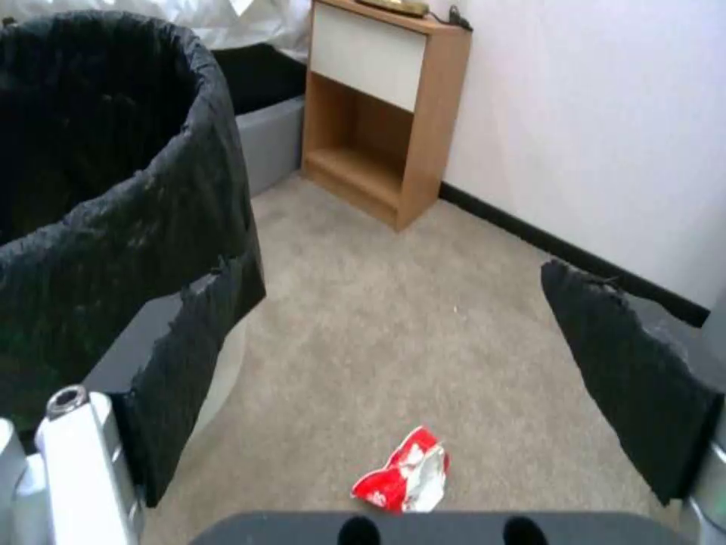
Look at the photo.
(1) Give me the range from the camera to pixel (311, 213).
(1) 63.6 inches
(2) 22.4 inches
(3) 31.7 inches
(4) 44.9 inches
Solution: (4)
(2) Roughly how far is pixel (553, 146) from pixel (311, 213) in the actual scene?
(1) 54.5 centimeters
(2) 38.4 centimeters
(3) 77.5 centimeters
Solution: (3)
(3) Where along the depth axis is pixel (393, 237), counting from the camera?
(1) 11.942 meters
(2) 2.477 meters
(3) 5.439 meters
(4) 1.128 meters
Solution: (4)
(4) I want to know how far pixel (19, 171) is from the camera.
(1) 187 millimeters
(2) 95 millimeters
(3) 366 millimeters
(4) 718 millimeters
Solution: (3)
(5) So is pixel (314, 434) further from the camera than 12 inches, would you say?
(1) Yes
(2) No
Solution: (1)
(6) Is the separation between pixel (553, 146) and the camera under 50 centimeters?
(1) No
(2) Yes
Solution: (1)
